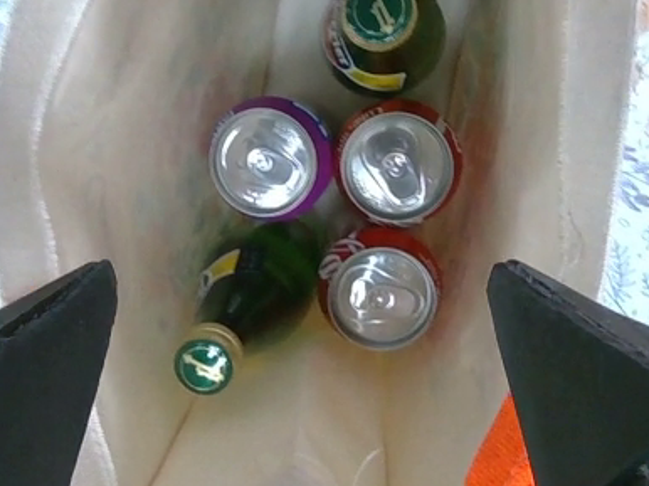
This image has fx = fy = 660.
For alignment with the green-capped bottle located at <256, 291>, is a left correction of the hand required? yes
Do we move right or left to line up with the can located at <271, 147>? left
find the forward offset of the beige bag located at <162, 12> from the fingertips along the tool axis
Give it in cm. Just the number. 14.9
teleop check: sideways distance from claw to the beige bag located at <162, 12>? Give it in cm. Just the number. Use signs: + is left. 5.9
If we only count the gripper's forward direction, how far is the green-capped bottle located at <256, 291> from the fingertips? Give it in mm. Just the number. 89
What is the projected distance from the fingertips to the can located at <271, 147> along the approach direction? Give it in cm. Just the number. 14.6
